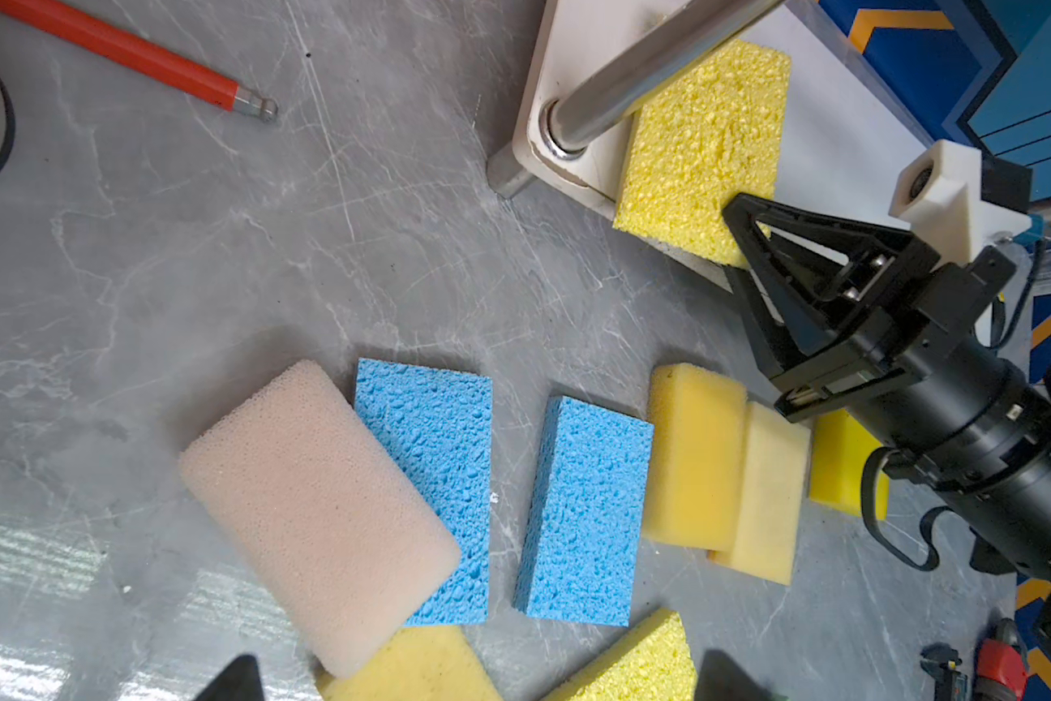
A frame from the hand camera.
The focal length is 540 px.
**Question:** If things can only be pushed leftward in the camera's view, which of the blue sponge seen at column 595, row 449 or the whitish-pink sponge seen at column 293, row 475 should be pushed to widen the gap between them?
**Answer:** the whitish-pink sponge

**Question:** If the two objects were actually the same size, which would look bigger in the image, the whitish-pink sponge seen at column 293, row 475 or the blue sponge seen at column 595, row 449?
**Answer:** the whitish-pink sponge

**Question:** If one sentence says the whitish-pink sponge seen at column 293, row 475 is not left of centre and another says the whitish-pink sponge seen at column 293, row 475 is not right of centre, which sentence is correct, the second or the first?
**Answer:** the second

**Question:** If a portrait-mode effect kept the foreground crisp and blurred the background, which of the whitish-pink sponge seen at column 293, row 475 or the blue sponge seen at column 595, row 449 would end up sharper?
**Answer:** the whitish-pink sponge

